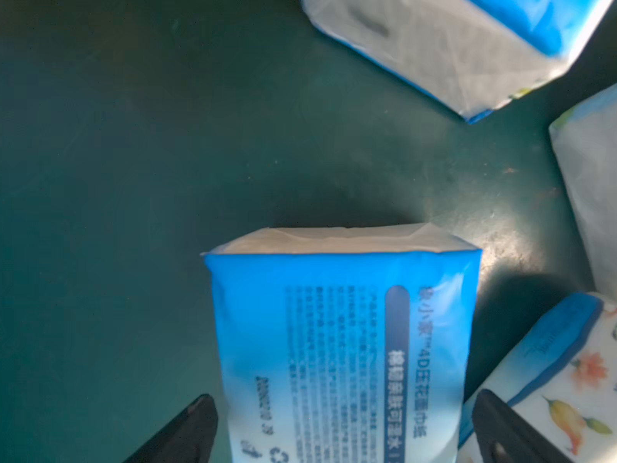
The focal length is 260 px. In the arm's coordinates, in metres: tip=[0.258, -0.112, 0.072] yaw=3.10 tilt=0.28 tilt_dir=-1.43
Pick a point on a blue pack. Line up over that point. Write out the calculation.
Blue pack: at (344, 340)
Going straight down, the gripper lands at: (343, 390)
Gap right in the picture ≈ 0.001 m
Gap up in the picture ≈ 0.023 m
Picture right, in the arm's axes = (cos(yaw), sin(yaw)) = (cos(3.10), sin(3.10)) = (-0.999, 0.042)
Picture up, in the arm's axes = (-sin(yaw), cos(yaw)) = (-0.042, -0.999)
Move = gap right × picture right + gap up × picture up = 0.001 × (-0.999, 0.042) + 0.023 × (-0.042, -0.999) = (-0.002, -0.023) m
Target = tip + move = (0.258, -0.112) + (-0.002, -0.023) = (0.256, -0.135) m
Distance to move = √((-0.002)² + (-0.023)²) = 0.023 m
Already lined up (within 0.02 m)? 0.023 ≥ 0.02, so no
